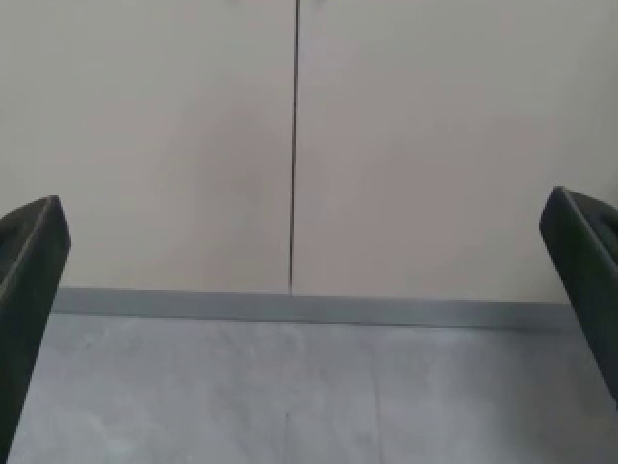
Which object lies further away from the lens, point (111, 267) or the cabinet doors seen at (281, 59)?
Point (111, 267).
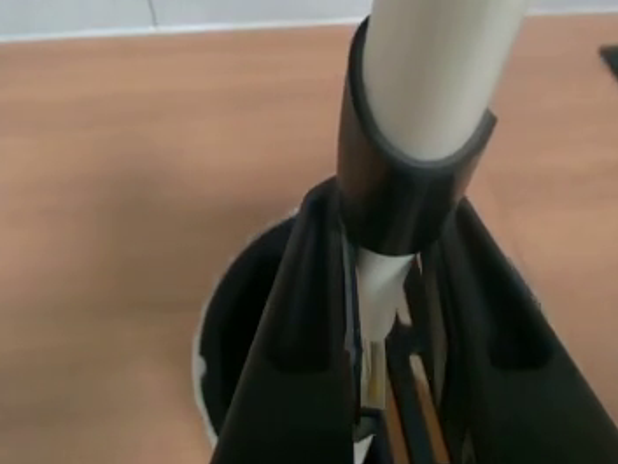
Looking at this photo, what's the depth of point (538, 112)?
About 55.8cm.
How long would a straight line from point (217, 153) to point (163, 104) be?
About 8.1cm.
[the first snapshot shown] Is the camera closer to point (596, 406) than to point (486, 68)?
No.
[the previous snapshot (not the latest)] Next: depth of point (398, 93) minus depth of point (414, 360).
About -25.9cm.
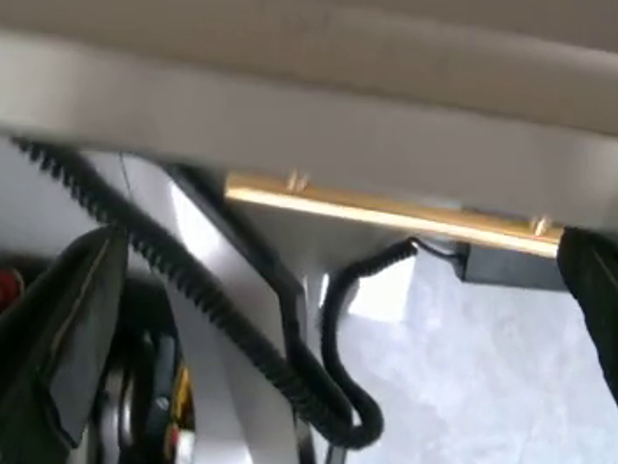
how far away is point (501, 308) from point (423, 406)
About 17.1cm.
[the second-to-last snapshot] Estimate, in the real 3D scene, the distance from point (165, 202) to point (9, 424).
About 19.5cm.
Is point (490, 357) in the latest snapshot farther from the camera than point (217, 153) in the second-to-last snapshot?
Yes.
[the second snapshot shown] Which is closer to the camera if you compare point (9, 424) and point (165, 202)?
Point (9, 424).
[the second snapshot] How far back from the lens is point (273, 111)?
About 53.8cm.
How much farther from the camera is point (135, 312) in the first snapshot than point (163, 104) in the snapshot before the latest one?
43.4cm.
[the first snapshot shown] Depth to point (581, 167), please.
About 74.3cm.
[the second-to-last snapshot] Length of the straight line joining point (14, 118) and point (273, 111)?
About 23.2cm.
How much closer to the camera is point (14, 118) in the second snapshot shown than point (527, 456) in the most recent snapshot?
26.7cm.
